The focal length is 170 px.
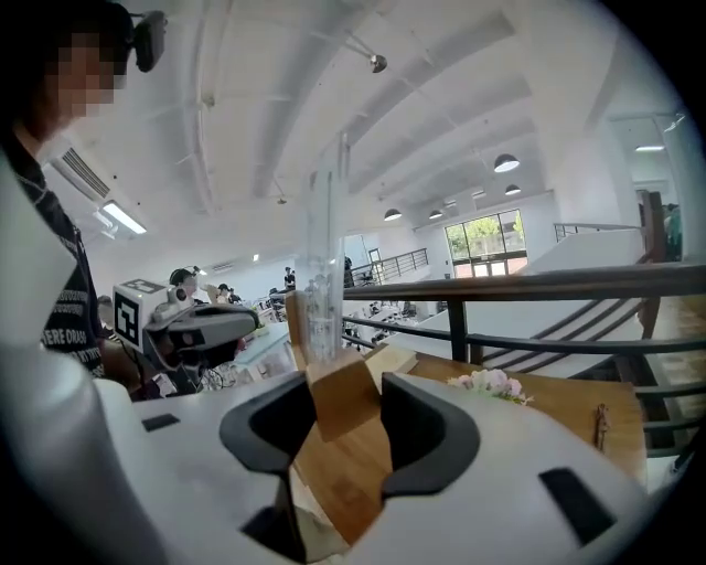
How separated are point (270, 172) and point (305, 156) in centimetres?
79.4

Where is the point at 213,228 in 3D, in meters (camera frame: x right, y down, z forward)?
(-3.442, -1.441, 3.263)

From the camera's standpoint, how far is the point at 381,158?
3621mm

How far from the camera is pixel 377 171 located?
4143mm

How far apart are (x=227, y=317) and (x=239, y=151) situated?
3484 millimetres

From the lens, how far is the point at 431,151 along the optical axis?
131.80 inches

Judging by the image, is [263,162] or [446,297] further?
[263,162]

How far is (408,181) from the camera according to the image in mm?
4700

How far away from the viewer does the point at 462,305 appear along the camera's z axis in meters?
0.541

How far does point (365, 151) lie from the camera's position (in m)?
3.287

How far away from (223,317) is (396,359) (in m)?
0.587

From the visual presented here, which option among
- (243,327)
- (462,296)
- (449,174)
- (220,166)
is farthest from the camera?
(449,174)

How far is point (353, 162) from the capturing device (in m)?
3.634

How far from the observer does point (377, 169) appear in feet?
13.325

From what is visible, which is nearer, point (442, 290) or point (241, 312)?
point (241, 312)

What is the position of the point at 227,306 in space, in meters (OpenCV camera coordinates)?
(-0.175, 0.026, 0.199)

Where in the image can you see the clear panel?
(321, 266)

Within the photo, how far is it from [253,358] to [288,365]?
1.565 metres
